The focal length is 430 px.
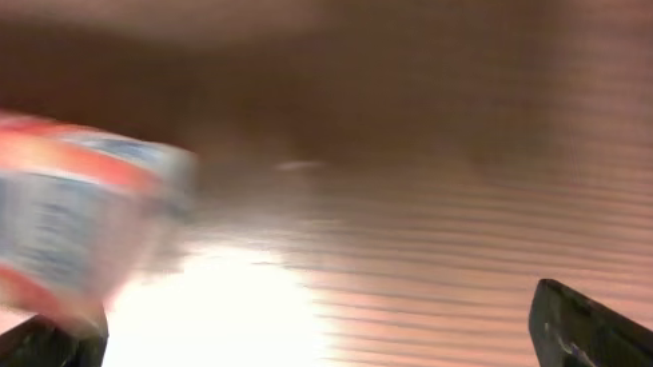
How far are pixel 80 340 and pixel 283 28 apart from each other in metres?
0.089

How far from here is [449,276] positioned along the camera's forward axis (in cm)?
13.8

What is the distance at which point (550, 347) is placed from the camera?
0.091m

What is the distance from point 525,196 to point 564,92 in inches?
1.30

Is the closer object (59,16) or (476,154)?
(59,16)

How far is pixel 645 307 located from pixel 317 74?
0.439 ft

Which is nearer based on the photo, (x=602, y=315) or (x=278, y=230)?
(x=602, y=315)

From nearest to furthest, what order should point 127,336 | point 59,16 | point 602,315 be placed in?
point 602,315, point 59,16, point 127,336

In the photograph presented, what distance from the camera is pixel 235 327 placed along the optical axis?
0.133m

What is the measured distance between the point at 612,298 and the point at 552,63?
81 millimetres

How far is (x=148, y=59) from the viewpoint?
0.114m

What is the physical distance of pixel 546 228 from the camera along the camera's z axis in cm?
13.9

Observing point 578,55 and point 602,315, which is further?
point 578,55

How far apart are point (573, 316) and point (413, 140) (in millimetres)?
62

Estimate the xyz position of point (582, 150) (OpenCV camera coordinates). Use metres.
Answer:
(0.079, -0.010, 0.135)

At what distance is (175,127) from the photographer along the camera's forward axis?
11.9cm

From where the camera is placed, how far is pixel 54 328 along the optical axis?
0.253 feet

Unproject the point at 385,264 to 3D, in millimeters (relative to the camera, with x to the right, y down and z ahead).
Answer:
(18, 25, 135)

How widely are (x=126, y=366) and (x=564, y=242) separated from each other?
0.142m

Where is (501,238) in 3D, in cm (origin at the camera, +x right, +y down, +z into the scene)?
(5.4, 1.7, 13.8)

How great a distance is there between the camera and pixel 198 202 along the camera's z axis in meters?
0.124

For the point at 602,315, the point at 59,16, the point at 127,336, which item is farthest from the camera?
the point at 127,336

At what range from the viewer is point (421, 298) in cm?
13.9
